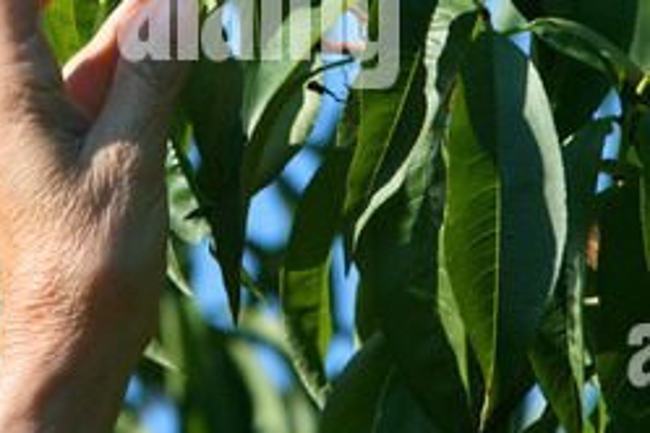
What length does the green leaf at column 502, row 207 have in cm? Tell me briefly. Answer: Measured end to end, the green leaf at column 502, row 207 is approximately 10.7 centimetres.
Does the green leaf at column 502, row 207 stretch wider than 5 centimetres? Yes or no? Answer: No
For this image, determine the depth of the green leaf at column 502, row 207. I need it in cm. Tell me briefly. Answer: The depth of the green leaf at column 502, row 207 is 75.2 centimetres.
